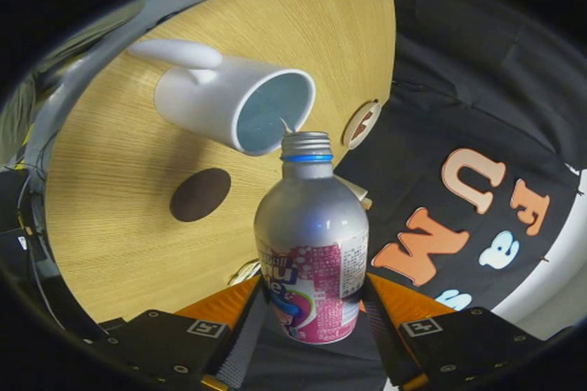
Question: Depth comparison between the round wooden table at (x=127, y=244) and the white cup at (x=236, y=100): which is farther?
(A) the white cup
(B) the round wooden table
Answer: B

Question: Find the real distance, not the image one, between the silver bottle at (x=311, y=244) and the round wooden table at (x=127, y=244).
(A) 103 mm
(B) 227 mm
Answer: B

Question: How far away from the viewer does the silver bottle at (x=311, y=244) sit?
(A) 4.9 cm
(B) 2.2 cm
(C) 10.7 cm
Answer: C

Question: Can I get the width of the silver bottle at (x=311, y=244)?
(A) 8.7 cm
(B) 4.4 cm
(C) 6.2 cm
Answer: C

